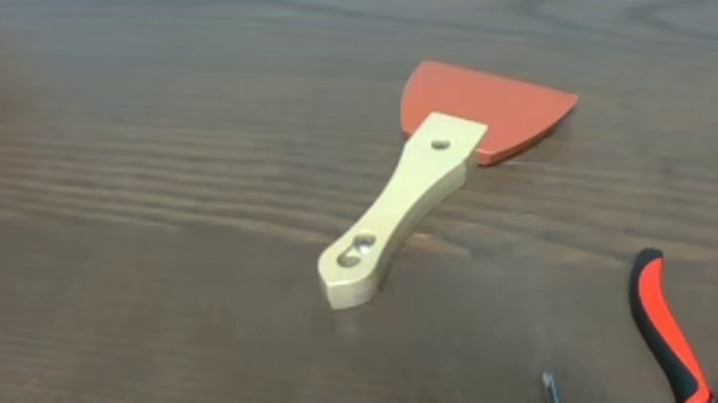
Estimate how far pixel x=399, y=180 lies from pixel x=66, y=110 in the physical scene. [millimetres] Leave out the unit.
223

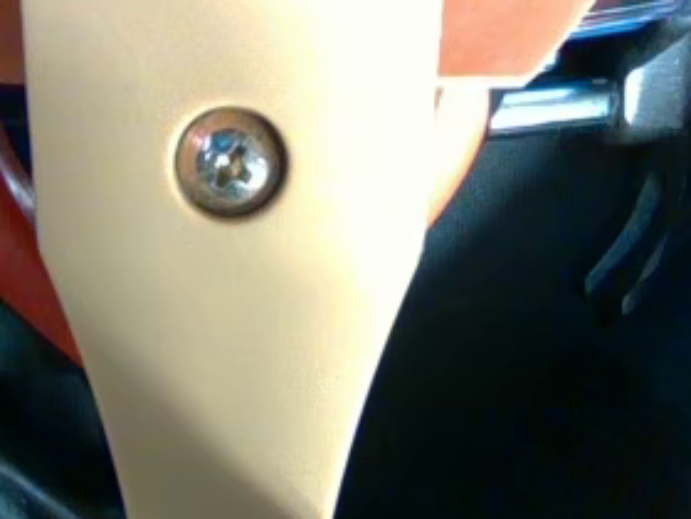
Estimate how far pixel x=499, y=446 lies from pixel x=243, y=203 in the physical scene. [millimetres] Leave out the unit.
100

